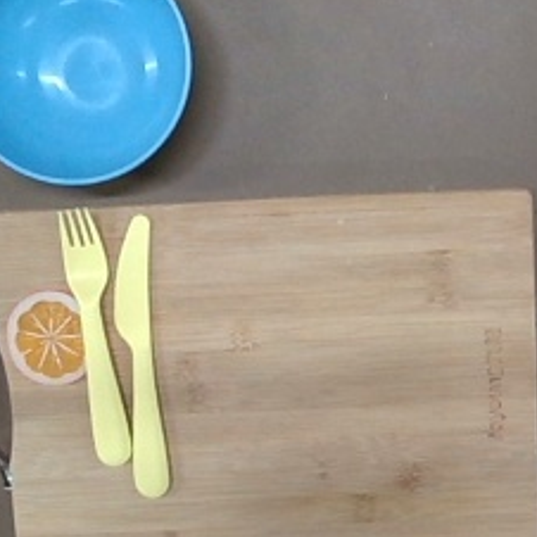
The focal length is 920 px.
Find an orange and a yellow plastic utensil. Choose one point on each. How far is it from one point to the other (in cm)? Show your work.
Orange: at (46, 340), depth ≈ 55.7 cm
Yellow plastic utensil: at (77, 226), depth ≈ 55.1 cm
Gap in the image plane ≈ 7.2 cm
Depth gap = 55.7 - 55.1 = 0.6 cm
Straight-line distance = sqrt(gap in the image plane^2 + depth gap^2) = sqrt(7.2^2 + 0.6^2) = 7.2 cm
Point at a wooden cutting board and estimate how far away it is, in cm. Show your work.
Position in the image: (345, 348)
Opposite edges: (14, 400), (536, 379)
Apparent span = sqrt((536 - 14)^2 + (400 - 379)^2) = 522 px
Real span ≈ 32.0 cm
Distance = focal length * real span / apparent span = 920 * 32.0 / 522 = 56.4 cm
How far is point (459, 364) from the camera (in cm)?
56.2
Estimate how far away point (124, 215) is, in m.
0.55
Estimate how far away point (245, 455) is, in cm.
56.8
